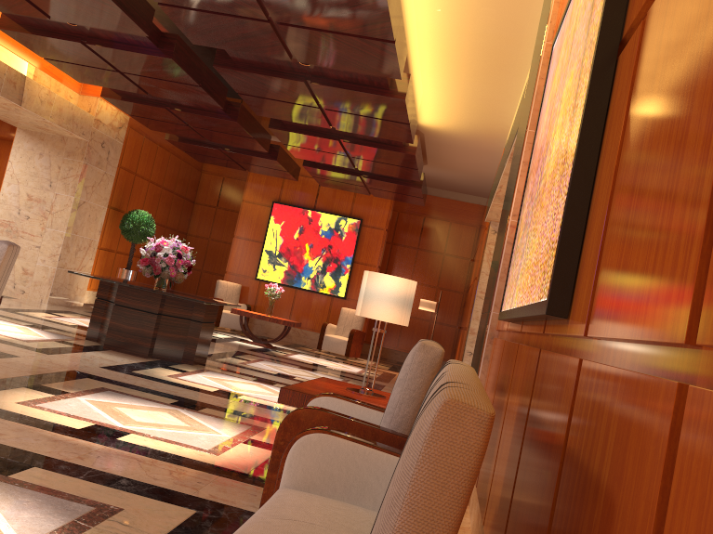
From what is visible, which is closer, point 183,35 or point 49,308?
point 183,35

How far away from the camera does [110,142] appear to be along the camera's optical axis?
555 inches

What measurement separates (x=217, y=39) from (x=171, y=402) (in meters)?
3.55

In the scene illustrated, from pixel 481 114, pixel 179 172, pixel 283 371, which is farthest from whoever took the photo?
pixel 179 172

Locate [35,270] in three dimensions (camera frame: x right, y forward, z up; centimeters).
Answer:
(-522, 1324, -6)

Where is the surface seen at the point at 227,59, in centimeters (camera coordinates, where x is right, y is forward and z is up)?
(-142, 890, 228)

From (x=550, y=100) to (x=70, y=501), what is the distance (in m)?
2.67

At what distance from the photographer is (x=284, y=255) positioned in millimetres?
17557

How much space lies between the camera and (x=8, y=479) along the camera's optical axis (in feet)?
11.6

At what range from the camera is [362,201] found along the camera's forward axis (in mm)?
17523

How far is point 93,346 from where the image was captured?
8.93m

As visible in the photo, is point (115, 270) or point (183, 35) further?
point (115, 270)

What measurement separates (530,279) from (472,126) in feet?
34.0

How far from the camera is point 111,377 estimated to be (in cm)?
705

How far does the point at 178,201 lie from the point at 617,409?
18277 mm

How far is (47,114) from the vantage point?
11867 millimetres

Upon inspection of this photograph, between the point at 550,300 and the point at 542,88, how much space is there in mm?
3467

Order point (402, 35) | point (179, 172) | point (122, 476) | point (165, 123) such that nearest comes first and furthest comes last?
point (122, 476), point (402, 35), point (165, 123), point (179, 172)

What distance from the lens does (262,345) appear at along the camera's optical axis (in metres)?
14.5

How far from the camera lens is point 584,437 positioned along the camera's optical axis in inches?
64.8

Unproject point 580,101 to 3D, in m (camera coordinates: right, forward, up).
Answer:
(0.65, 2.39, 0.48)

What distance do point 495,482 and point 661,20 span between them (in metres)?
2.09
